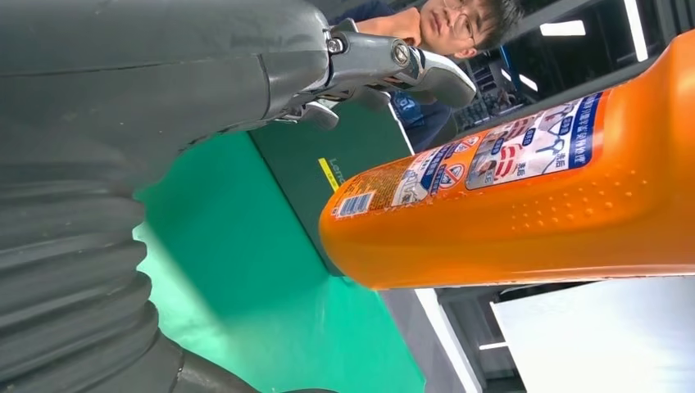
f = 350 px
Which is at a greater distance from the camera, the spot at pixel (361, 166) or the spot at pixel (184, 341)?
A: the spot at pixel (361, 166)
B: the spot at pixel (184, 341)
A
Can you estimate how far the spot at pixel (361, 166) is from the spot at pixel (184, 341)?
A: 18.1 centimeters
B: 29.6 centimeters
B
